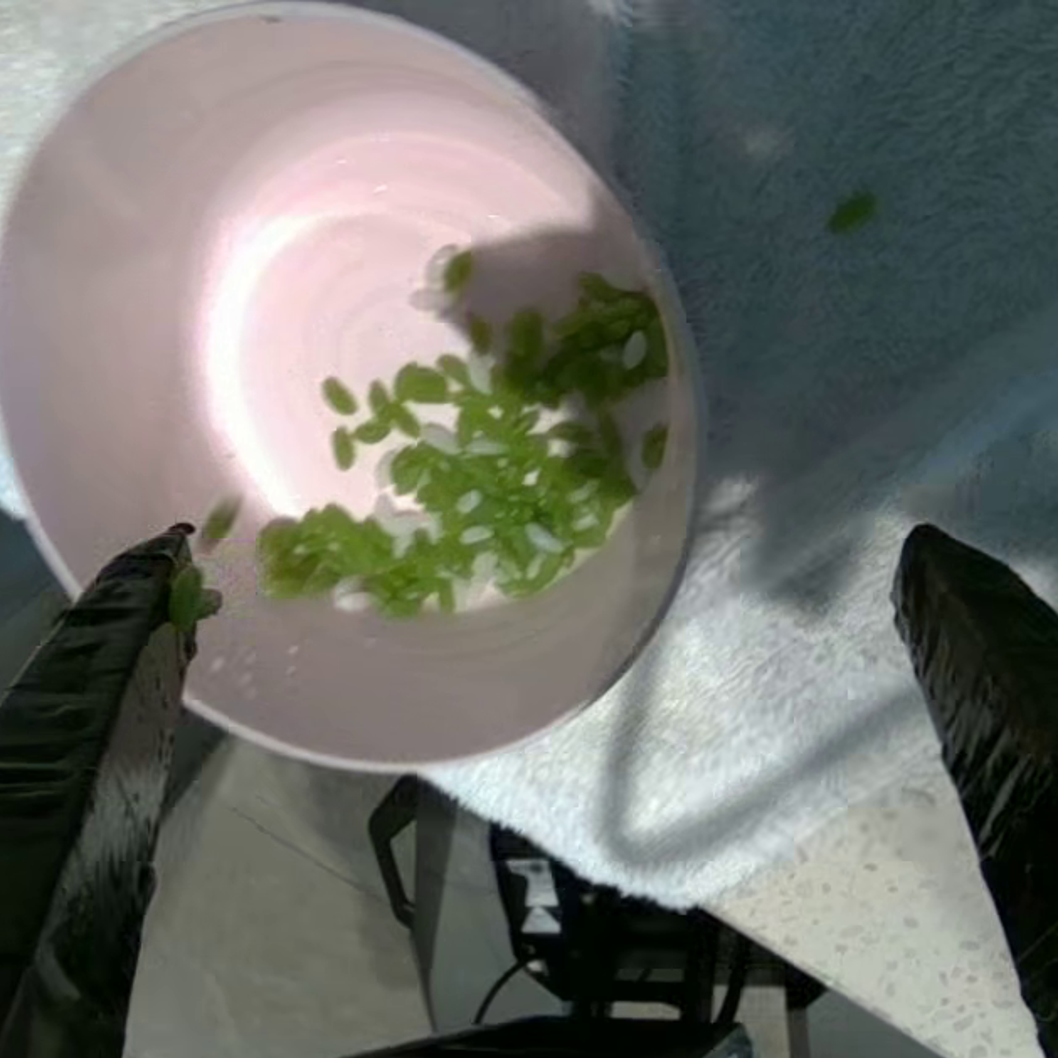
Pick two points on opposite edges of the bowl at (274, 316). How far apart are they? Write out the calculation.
Physical size ≈ 12.9 cm
Edge pixels: (65, 113), (630, 662)
Apparent size = √((630 - 65)² + (662 - 113)²) = 788 px
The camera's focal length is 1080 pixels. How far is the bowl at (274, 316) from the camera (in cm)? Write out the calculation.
Distance = focal length · physical size / apparent size = 1080 · 12.9 / 788 = 17.7 cm
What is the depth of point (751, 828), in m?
0.233
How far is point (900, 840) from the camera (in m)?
0.233
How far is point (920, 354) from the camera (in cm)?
17.9
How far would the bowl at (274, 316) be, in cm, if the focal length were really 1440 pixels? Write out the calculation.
Distance = focal length · physical size / apparent size = 1440 · 12.9 / 788 = 23.6 cm
